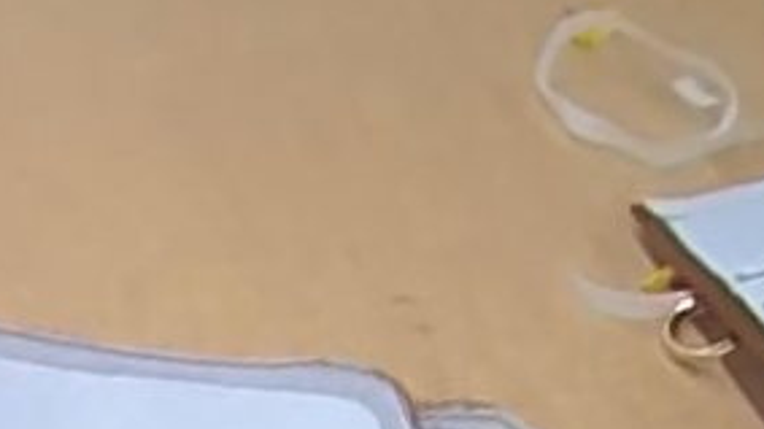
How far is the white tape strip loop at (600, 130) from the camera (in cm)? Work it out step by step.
Endpoints: (540, 45), (727, 144)
Physical size ≈ 7.6 cm
Apparent size = √((727 − 540)² + (144 − 45)²) = 212 px
Focal length ≈ 1620 px
Depth = focal length × physical size / apparent size = 1620 × 7.6 / 212 = 58.1 cm
